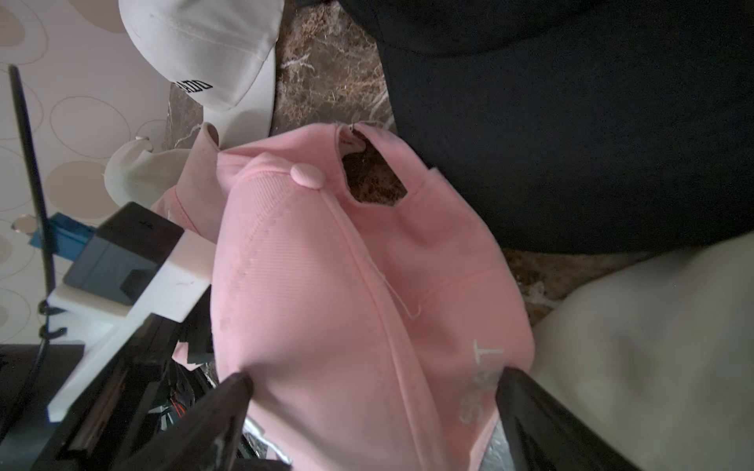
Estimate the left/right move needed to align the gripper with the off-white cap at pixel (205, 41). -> 0.143 m left
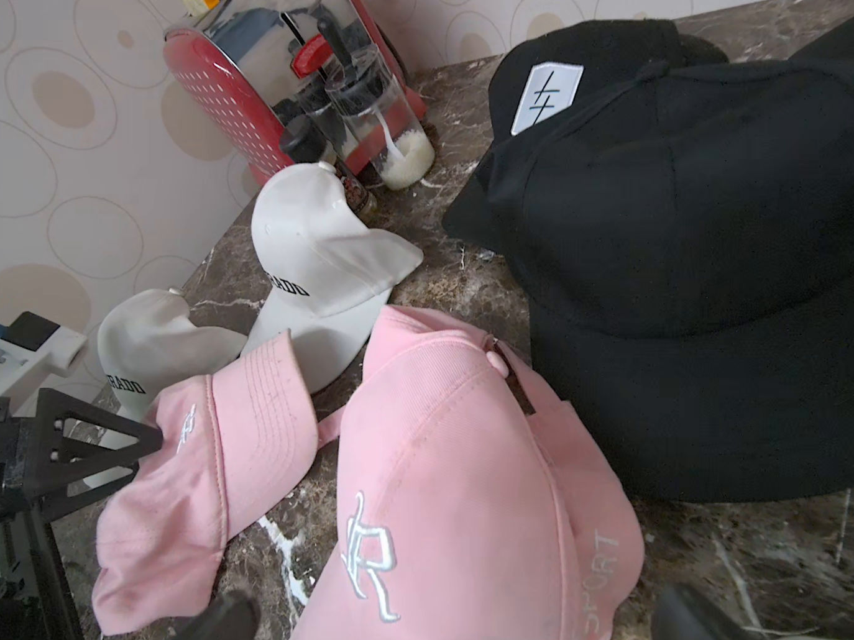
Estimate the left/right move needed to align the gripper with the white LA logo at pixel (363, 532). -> 0.041 m left
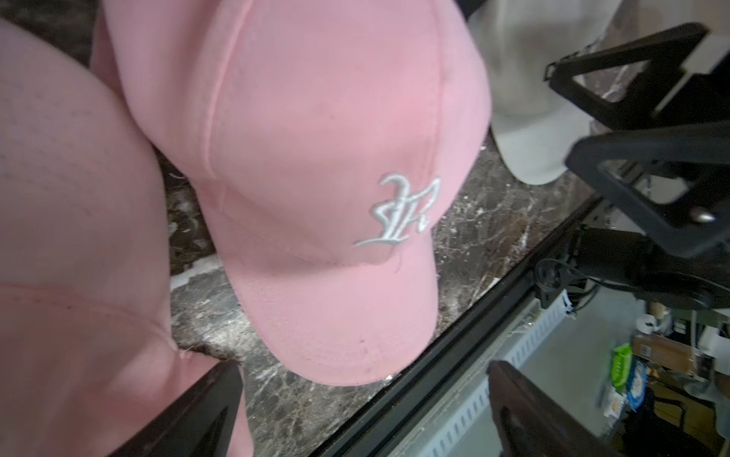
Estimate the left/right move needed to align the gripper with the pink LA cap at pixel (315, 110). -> 0.015 m left
